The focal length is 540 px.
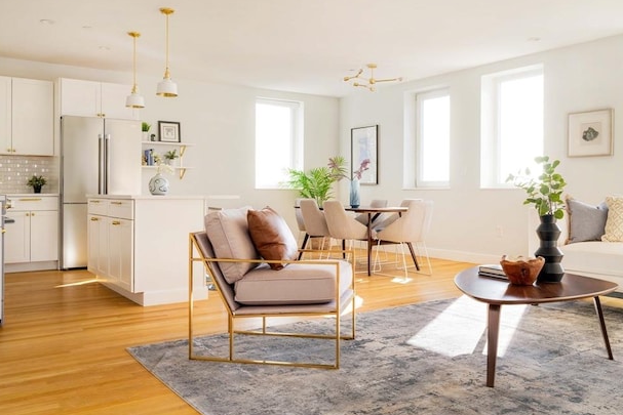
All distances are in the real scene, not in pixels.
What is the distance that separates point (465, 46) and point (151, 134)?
419 centimetres

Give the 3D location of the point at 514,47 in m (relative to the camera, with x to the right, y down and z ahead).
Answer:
(2.22, -1.75, 5.92)

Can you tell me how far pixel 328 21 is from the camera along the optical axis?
502 cm

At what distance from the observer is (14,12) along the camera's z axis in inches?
189

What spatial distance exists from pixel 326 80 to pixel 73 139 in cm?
347

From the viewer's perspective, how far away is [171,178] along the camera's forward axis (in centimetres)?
761

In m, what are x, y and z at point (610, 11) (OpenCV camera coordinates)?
(2.61, -1.72, 4.73)

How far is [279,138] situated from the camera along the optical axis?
8800mm

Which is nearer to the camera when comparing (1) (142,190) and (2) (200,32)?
(2) (200,32)

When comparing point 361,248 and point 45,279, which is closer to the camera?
point 45,279

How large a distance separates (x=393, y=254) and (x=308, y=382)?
543cm

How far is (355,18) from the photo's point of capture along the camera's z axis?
16.3 ft

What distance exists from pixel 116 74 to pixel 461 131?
4.60 meters

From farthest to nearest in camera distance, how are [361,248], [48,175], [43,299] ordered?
[361,248] → [48,175] → [43,299]

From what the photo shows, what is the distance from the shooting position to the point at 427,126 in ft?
25.6

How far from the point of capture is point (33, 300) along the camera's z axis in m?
4.56

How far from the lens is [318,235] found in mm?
6329

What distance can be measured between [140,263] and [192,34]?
8.21 feet

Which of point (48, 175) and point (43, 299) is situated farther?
point (48, 175)

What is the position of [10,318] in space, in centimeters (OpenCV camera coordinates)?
(-218, 80, 392)

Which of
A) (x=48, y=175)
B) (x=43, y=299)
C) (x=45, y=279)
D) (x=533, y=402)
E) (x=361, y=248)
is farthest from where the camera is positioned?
(x=361, y=248)

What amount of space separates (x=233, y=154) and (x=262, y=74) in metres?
1.39

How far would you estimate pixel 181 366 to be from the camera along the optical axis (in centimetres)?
278
